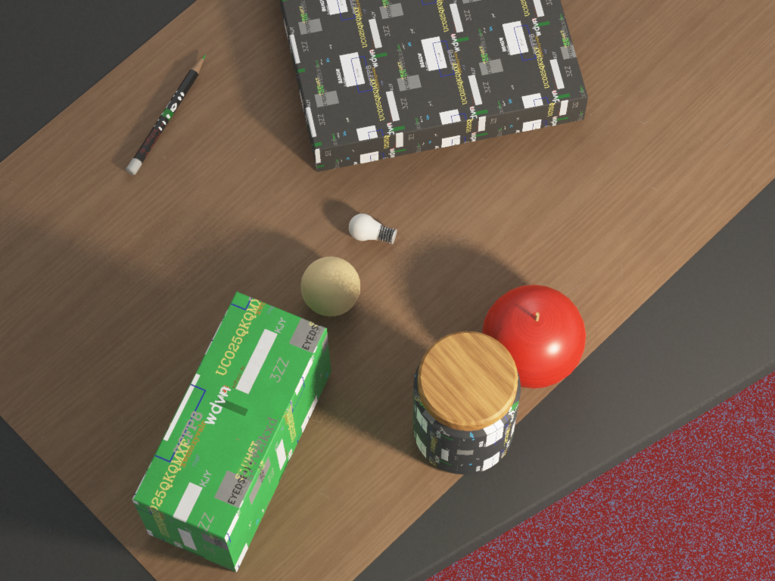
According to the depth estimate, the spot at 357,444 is 1.4m from the camera.
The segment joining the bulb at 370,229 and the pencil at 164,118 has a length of 0.2m.
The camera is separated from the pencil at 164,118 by 1.5m.
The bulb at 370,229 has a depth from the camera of 1.4m.
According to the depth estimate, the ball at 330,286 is 1.4m from the camera.
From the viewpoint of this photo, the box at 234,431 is 1.3m away.
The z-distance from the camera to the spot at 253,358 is 1.3m.
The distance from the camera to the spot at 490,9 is 1.5m.
